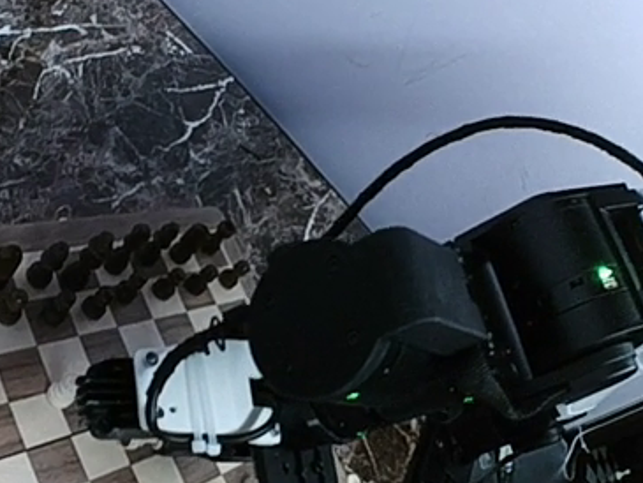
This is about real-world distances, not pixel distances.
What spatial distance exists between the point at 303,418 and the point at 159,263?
0.660ft

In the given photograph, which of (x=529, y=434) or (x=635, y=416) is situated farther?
(x=635, y=416)

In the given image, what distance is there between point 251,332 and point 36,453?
0.573 feet

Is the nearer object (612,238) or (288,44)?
(612,238)

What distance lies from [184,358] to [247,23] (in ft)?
1.848

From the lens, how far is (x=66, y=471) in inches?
11.96

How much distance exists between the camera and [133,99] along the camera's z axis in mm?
544

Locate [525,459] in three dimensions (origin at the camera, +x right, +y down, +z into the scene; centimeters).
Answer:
(26.5, 27.1, 70.7)

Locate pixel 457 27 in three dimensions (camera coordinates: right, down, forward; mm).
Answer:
(155, -240, 644)

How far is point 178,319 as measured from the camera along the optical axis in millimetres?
421

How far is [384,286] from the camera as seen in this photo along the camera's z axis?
197mm

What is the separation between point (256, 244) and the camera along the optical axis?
0.563m

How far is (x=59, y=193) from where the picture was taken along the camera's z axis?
1.415ft

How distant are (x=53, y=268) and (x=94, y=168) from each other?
0.491 ft

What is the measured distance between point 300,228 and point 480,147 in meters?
0.244

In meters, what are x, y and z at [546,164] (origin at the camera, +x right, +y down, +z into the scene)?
(0.267, -0.091, 0.681)

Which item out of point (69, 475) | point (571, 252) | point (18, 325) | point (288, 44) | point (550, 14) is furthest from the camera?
point (288, 44)

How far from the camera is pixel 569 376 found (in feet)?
0.742

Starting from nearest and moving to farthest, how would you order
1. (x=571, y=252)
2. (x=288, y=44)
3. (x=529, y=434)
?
1. (x=571, y=252)
2. (x=529, y=434)
3. (x=288, y=44)

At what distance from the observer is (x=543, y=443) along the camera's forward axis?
53.9 cm

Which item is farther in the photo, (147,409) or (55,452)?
(55,452)

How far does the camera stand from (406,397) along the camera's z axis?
229mm

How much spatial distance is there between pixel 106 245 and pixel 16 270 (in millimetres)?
66
